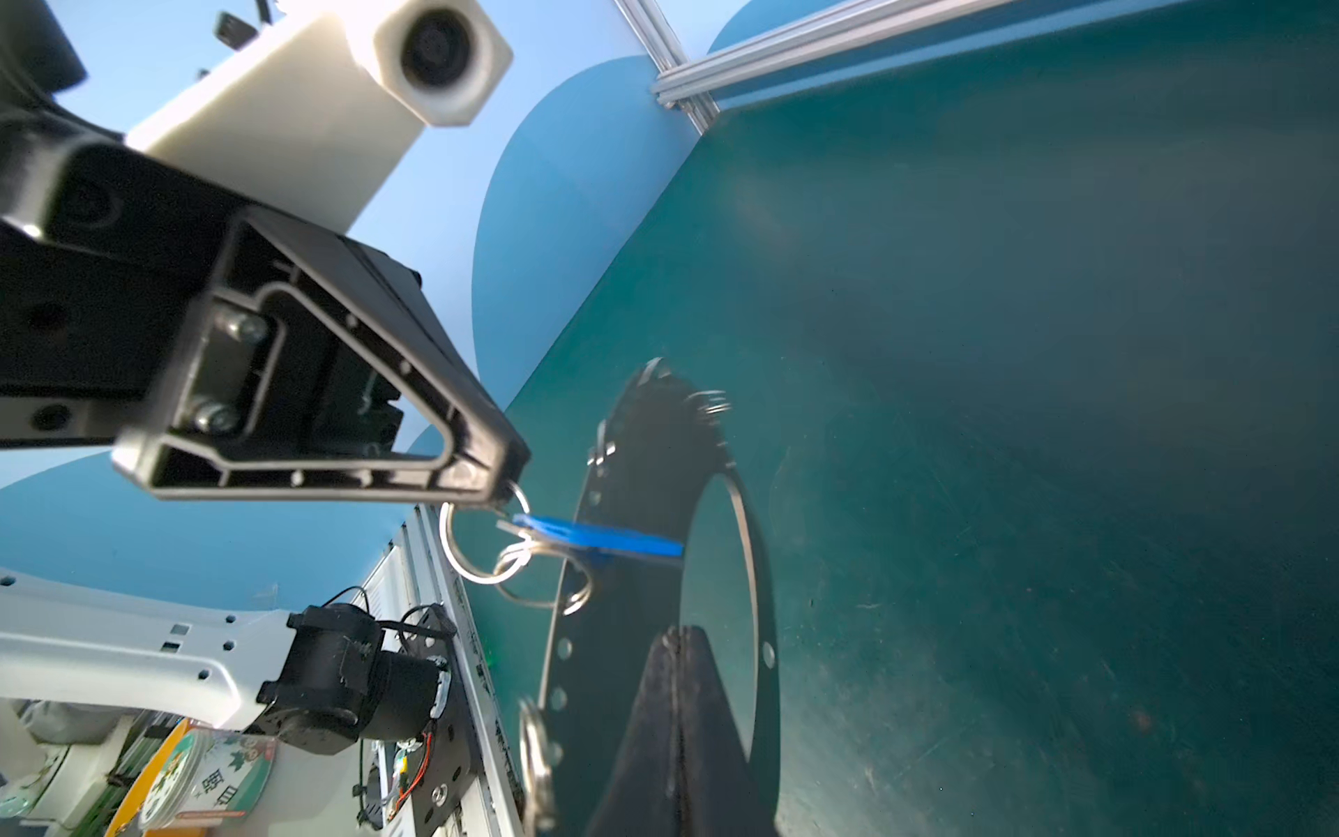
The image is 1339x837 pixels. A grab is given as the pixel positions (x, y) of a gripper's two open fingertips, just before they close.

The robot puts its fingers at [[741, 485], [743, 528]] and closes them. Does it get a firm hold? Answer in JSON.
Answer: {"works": false, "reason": "too_narrow"}

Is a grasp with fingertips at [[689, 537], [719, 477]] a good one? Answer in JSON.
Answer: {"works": false, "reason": "misses"}

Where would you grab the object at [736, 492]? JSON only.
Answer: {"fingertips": [[723, 518], [762, 492]]}

